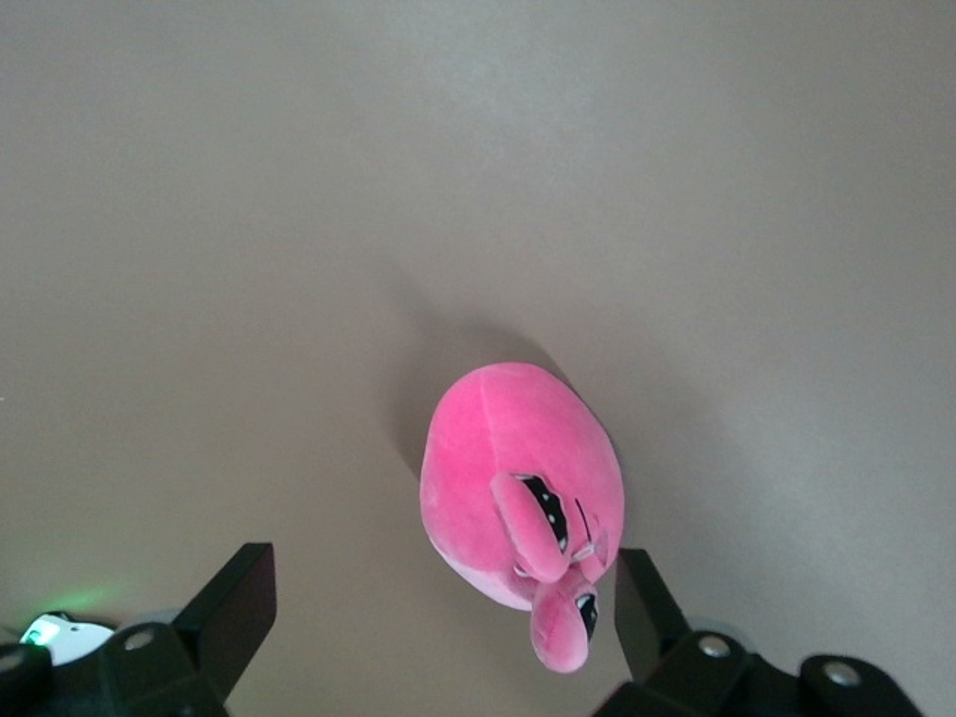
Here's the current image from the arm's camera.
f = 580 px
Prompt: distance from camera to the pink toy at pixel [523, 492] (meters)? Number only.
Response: 0.318

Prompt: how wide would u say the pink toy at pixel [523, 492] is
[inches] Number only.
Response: 6.4

